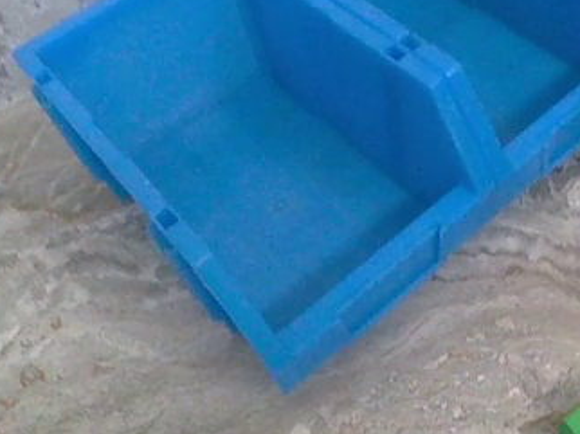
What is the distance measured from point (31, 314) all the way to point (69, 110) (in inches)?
5.46

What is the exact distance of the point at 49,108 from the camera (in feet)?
1.351

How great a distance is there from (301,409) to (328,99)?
0.193m

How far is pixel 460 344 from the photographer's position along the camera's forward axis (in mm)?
380

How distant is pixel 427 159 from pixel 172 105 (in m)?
0.194

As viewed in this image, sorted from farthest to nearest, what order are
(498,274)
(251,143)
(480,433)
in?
(251,143), (498,274), (480,433)

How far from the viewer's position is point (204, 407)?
0.393 metres

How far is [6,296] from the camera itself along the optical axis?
0.467 metres

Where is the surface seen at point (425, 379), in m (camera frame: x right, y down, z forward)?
(0.073, 0.087, 0.374)

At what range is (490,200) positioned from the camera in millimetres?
373

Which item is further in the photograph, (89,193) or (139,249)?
(89,193)

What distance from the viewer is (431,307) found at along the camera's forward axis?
0.396 meters

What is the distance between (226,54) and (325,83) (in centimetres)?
8.9

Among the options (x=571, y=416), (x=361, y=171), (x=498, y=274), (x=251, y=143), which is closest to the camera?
(x=571, y=416)

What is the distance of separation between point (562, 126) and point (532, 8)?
0.131 m

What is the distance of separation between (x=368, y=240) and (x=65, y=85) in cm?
20.5

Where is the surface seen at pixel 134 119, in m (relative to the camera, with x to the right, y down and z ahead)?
(-0.103, -0.065, 0.482)

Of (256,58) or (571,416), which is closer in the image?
(571,416)

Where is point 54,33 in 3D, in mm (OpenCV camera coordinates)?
(-136, -107, 425)

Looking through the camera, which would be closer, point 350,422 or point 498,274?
point 350,422

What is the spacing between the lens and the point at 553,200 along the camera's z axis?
0.417 m

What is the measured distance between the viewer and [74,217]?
1.616 feet

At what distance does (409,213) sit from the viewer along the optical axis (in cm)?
42.9
